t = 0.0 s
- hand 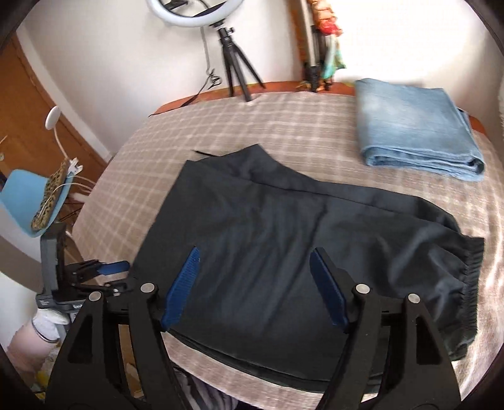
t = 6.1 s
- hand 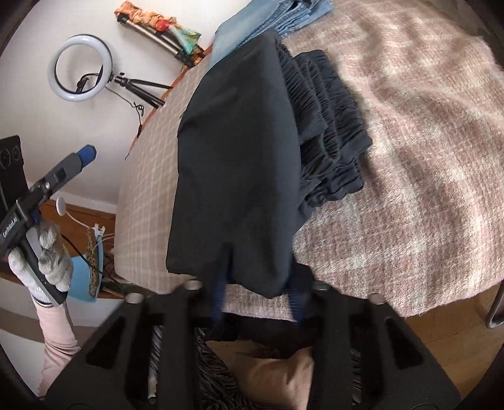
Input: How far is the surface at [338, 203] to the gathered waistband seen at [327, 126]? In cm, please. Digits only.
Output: 7.2
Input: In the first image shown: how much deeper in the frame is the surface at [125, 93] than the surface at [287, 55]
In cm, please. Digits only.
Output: 27.5
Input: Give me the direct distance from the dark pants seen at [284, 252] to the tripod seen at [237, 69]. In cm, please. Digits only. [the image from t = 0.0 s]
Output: 41.7
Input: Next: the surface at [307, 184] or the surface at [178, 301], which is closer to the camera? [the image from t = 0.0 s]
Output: surface at [178, 301]
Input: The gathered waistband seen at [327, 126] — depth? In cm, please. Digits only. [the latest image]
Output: 11.9
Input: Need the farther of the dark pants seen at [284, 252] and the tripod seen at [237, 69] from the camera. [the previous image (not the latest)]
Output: tripod
